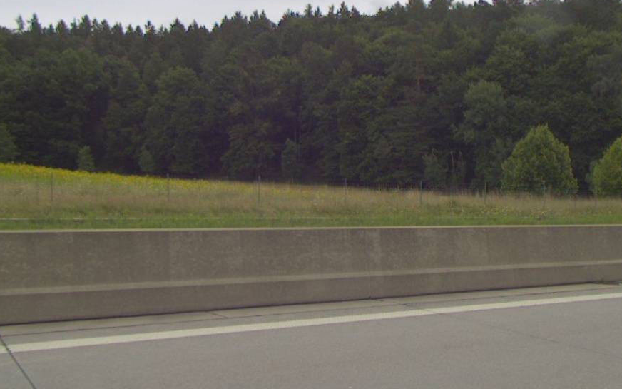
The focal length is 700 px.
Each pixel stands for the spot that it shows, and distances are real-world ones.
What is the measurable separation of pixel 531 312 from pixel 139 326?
4.66m

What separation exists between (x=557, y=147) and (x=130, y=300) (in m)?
53.1

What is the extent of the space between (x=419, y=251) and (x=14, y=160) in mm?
53415

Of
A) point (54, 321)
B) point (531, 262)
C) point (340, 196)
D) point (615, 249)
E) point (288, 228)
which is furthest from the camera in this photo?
point (340, 196)

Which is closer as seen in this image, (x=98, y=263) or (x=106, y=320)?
(x=106, y=320)

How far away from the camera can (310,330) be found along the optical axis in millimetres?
7169

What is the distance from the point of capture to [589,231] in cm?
1282

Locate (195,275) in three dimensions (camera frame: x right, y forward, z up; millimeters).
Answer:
(-1444, 8703, -960)

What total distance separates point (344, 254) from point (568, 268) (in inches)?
184

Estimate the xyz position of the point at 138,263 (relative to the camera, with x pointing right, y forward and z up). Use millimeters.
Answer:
(-2065, 8326, -783)

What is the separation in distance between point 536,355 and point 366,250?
387 cm

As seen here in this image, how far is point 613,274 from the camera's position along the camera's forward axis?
12.8 metres

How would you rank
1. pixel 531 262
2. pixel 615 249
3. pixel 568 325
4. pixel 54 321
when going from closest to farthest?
pixel 54 321
pixel 568 325
pixel 531 262
pixel 615 249

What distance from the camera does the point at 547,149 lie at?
5620 cm

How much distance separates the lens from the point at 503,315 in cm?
820

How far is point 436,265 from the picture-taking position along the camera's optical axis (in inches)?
425

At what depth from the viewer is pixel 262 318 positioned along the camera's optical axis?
25.4 ft

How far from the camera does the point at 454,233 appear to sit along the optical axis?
436 inches

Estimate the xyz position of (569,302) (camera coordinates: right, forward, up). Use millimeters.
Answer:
(3381, 9357, -1362)

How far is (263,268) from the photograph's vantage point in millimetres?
9202

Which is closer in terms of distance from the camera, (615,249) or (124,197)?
(615,249)

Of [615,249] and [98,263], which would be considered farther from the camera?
[615,249]

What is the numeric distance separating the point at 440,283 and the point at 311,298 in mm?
2431
